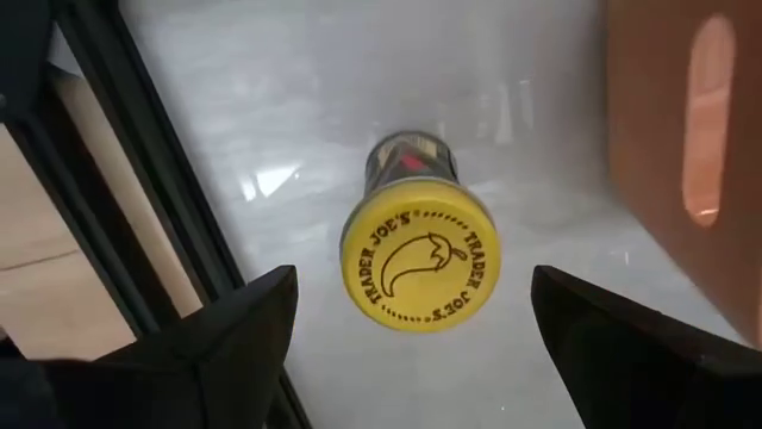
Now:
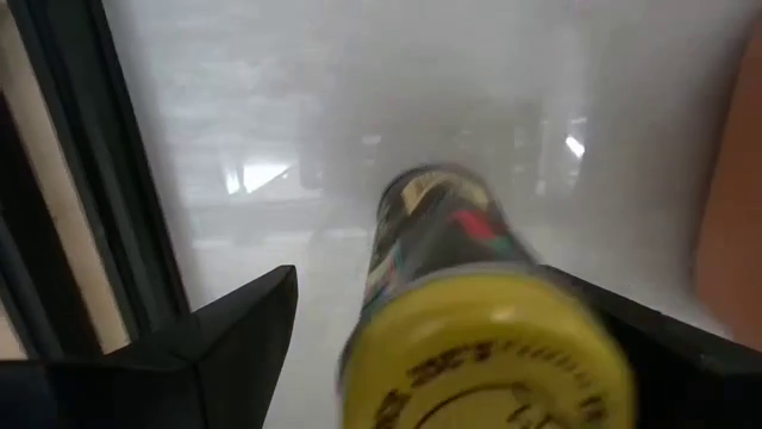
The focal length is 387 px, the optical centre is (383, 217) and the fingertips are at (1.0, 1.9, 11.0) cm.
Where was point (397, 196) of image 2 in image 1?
[375, 160]
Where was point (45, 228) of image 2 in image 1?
[130, 234]
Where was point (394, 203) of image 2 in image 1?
[374, 165]
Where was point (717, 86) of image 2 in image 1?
[596, 40]
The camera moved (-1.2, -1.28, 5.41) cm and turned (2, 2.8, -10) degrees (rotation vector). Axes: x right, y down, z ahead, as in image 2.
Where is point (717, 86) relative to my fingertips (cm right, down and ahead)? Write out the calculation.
In image 1: (596, 40)
Lens distortion: small
Without the rotation = (596, 40) rotated by (-2, -2.8, 10) degrees = (594, 97)
Disparity in x = 594 - 717 = -123 px
Pixels from centre = 594 - 383 = 211 px
Depth = (focal length * move right - pixels from centre * move ahead) / disparity = (387 * (-1.2) - 211 * 5.41) / (-123) = (-464.4 - 1141.51) / (-123) = -1605.91 / (-123) = 13.1 cm
Right of the camera: about 11.5 cm
Down from the camera: about -4.5 cm
Offset = (right, down, depth) - fingertips = (11.5, -4.5, 13.1) - (1.0, 1.9, 11.0) = (10.5, -6.4, 2.1) cm
Between the fingers? no
